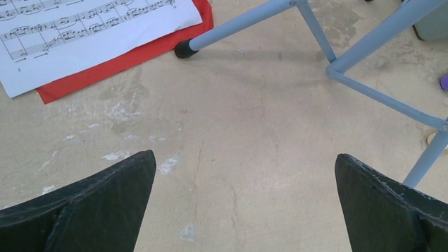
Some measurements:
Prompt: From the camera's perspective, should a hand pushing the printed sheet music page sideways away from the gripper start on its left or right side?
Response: Right.

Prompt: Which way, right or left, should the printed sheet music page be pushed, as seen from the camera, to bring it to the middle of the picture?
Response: Right.

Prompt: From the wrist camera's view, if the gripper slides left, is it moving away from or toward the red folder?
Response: Toward.

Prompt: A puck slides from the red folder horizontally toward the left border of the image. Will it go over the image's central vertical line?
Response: No.

